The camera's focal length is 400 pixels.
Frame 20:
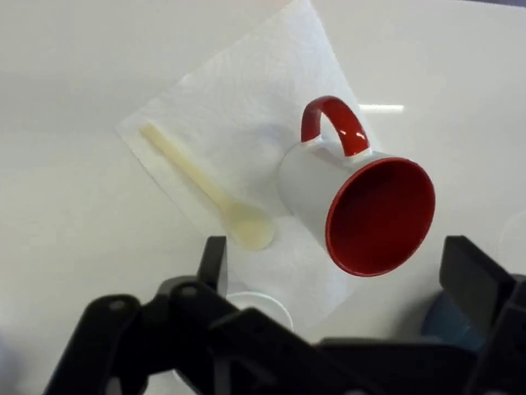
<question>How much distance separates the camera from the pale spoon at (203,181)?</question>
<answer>About 33.1 centimeters.</answer>
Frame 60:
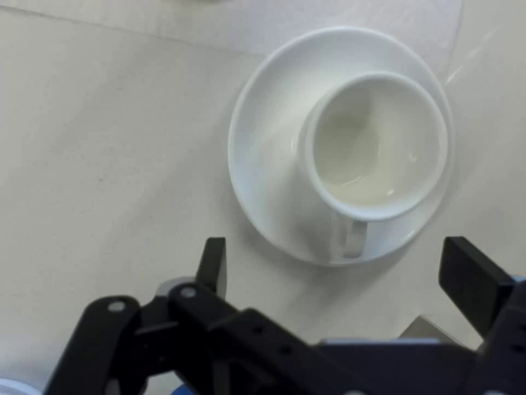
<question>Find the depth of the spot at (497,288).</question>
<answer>About 12.5 centimeters.</answer>
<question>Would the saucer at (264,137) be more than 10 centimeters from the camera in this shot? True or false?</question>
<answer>True.</answer>
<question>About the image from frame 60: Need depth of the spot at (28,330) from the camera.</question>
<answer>About 20.9 centimeters.</answer>
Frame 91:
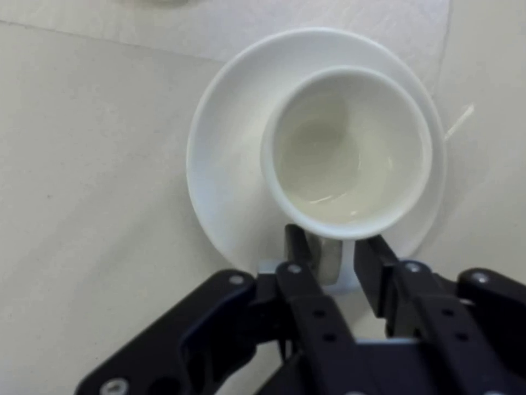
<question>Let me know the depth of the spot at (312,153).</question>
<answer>About 19.2 centimeters.</answer>
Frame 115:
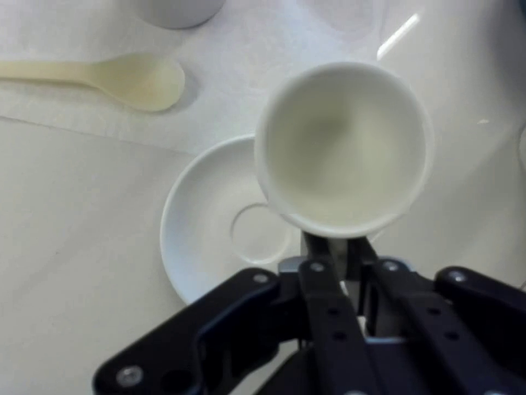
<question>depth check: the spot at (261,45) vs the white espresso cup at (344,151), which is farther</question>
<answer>The spot at (261,45).</answer>
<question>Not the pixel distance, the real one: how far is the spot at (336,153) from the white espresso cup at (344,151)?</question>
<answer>About 0.4 centimeters.</answer>
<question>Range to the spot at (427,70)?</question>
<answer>About 28.4 centimeters.</answer>
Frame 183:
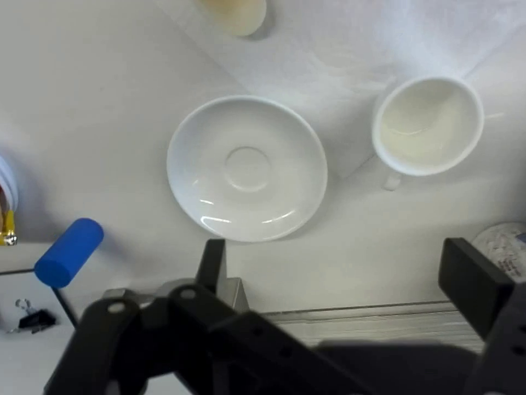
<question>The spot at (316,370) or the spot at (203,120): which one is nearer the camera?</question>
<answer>The spot at (316,370).</answer>
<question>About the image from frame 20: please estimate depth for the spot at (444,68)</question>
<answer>About 37.9 centimeters.</answer>
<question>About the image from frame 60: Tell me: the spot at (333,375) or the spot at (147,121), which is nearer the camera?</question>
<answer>The spot at (333,375).</answer>
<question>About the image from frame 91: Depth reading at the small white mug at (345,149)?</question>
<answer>About 19.0 centimeters.</answer>
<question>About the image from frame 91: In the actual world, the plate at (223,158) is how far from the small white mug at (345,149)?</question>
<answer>About 5.8 centimeters.</answer>
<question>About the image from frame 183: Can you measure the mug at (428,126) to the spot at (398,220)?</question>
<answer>About 8.2 centimeters.</answer>
